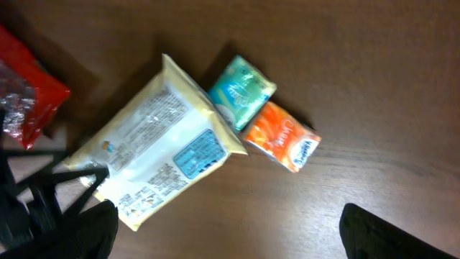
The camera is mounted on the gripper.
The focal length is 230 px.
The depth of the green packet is 9.6 inches.
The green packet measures 2.1 inches across.
